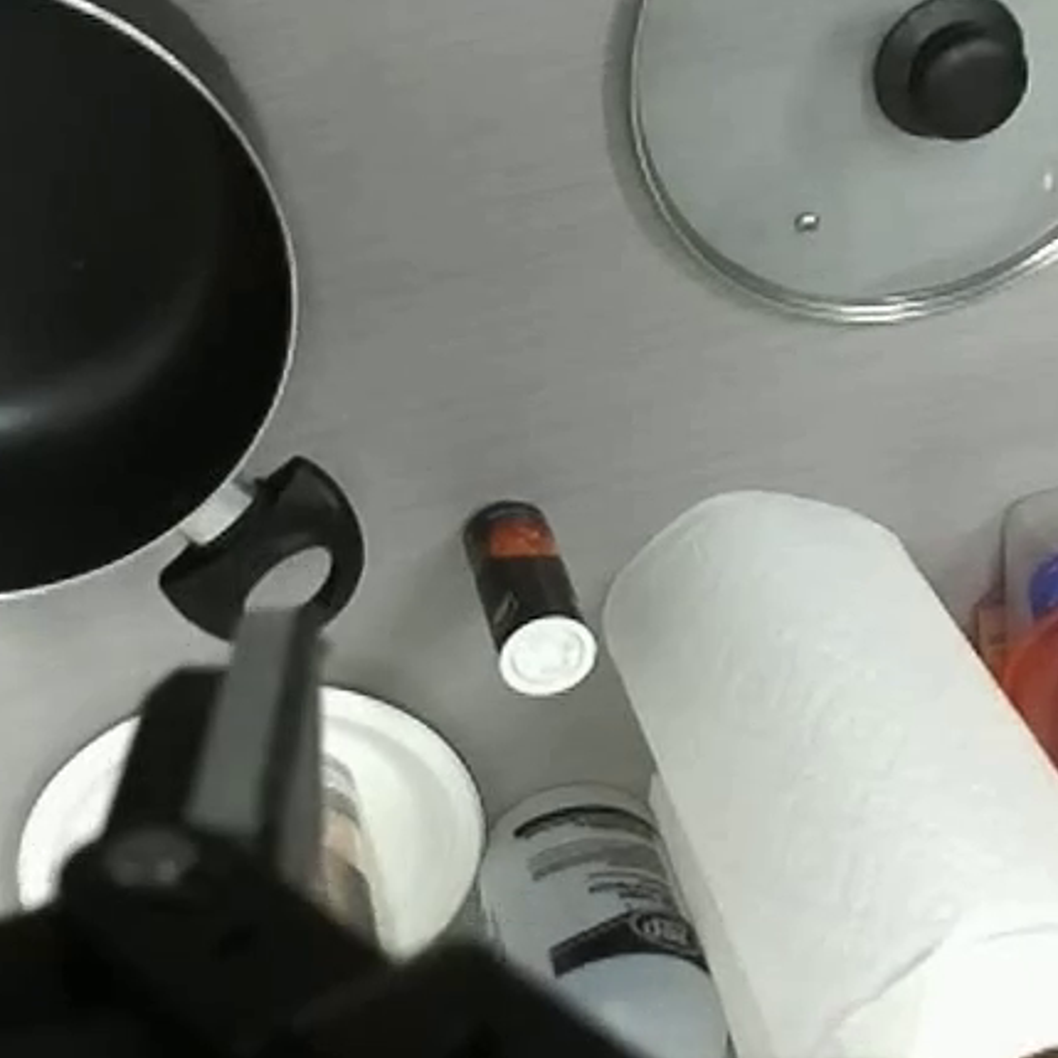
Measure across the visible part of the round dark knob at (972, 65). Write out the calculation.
Actual size ≈ 5.7 cm
Edges: (874, 65), (1027, 65)
Apparent size = 1027 − 874 = 153 px
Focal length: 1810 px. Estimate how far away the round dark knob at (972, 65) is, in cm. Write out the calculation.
Distance = focal length × actual size / apparent size = 1810 × 5.7 / 153 = 67.4 cm
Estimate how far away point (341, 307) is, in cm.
76.1
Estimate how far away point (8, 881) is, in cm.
91.3
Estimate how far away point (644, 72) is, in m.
0.723
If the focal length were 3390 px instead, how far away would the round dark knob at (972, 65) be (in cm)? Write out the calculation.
Distance = focal length × actual size / apparent size = 3390 × 5.7 / 153 = 126.3 cm
